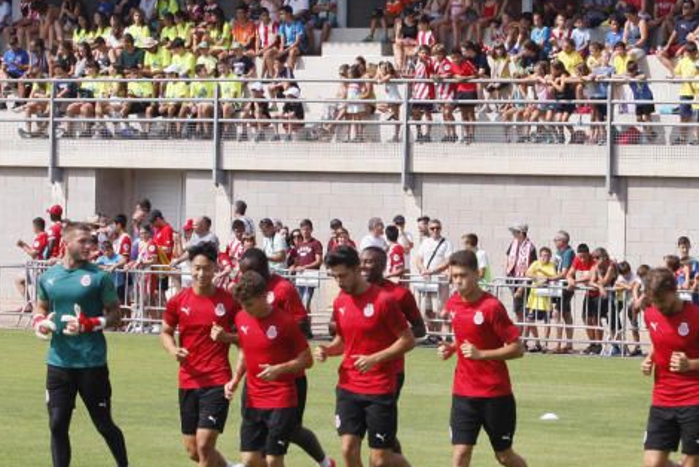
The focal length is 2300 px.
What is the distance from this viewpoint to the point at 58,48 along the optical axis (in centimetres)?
4219

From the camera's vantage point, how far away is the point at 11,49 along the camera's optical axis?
4275cm

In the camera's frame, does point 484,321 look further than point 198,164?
No

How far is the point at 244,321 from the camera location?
14889mm

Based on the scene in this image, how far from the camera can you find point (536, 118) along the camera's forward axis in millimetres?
34427

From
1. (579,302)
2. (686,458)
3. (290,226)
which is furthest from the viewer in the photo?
(290,226)

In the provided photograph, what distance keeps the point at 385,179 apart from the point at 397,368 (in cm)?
2111

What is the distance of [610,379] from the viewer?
26.5 meters

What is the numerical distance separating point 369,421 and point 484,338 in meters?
0.96

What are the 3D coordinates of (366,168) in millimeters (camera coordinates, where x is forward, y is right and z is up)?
(35866, 267, 1009)

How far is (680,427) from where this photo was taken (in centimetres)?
1392

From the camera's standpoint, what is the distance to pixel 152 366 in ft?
90.9

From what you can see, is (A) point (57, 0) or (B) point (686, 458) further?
(A) point (57, 0)

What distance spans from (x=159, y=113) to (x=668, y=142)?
9705mm

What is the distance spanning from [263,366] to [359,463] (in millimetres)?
909

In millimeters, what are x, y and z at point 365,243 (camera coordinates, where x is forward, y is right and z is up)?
(34300, 234, -144)

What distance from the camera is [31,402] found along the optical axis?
908 inches

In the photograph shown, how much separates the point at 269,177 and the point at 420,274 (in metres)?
5.39

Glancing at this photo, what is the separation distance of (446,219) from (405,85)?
216 cm

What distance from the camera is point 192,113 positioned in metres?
38.5

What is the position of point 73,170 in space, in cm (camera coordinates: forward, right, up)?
(3949, -469, 108)

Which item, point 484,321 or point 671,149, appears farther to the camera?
point 671,149

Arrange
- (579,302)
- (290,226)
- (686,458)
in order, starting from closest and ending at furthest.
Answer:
1. (686,458)
2. (579,302)
3. (290,226)
